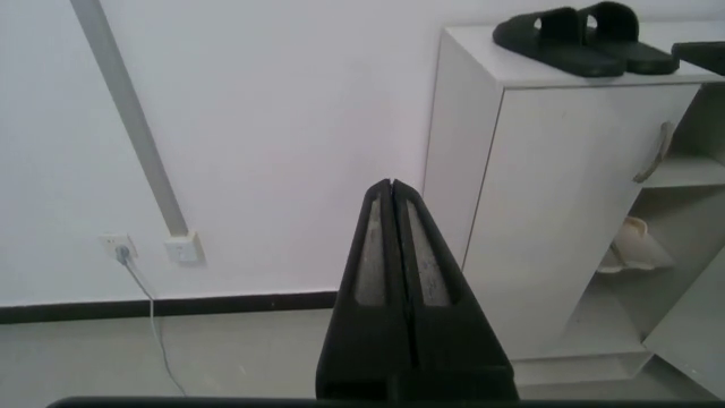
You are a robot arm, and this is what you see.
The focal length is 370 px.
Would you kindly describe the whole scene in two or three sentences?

A black gripper points into a room with a plain white wall, a dark baseboard and a light-coloured floor. On the right is a white cabinet with dark slippers on top and open shelves at its side. On the left, a cable is plugged into a wall socket, and a grey strip runs down the wall to another fitting.

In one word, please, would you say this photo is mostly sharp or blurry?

Sharp

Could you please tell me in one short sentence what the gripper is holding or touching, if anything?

The gripper is not holding anything, and its fingers are closed together.

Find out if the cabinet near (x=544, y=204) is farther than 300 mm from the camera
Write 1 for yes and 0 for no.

1

